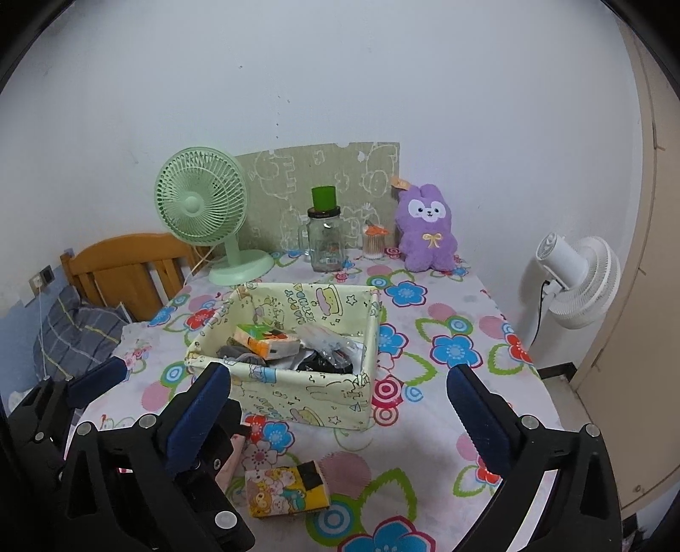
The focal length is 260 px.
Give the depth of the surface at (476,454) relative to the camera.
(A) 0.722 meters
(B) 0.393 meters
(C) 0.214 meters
C
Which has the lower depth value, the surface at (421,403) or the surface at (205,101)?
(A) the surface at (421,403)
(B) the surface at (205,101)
A
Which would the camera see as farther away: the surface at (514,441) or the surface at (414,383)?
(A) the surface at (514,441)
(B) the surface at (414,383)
B
